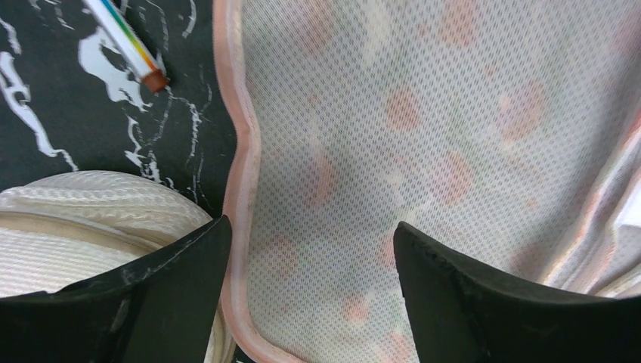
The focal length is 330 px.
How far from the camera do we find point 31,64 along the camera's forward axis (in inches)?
6.09

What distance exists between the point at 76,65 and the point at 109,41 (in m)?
0.02

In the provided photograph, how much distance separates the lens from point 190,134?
0.16 metres

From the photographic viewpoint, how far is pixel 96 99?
160 mm

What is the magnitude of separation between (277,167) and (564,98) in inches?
5.42

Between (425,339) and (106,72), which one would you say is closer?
(425,339)

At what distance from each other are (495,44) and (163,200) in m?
0.17

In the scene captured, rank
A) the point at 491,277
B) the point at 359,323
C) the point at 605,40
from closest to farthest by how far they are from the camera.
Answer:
the point at 491,277 → the point at 605,40 → the point at 359,323

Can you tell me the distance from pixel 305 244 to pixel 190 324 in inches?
3.33

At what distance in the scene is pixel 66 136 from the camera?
0.17 metres

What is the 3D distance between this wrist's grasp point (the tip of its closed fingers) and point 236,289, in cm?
5.3

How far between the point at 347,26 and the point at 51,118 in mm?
154

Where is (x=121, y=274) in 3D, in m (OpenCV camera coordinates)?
(-0.049, 0.023, 0.083)

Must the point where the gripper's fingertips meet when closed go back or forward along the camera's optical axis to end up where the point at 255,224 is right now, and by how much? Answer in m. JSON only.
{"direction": "forward", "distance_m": 0.022}

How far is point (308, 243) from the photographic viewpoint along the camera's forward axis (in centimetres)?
18.1

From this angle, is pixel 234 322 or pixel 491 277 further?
pixel 234 322

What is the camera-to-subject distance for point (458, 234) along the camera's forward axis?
0.18 metres

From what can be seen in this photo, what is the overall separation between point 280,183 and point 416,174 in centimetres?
6.9

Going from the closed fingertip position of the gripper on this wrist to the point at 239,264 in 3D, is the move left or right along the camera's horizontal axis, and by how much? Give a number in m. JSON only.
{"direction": "left", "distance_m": 0.036}

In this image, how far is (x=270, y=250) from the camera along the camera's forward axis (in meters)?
0.18

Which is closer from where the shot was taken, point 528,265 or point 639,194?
point 639,194

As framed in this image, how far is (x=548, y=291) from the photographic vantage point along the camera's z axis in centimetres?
6.9

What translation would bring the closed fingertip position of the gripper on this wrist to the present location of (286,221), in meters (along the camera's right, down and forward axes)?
(-0.013, 0.001, 0.026)

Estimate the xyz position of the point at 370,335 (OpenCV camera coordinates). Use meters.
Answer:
(0.035, 0.096, 0.206)

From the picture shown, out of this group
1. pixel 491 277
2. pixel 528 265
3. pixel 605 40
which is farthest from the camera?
pixel 528 265

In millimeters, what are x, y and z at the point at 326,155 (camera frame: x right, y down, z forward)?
(6, -15, 163)

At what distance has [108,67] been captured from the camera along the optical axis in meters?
0.15
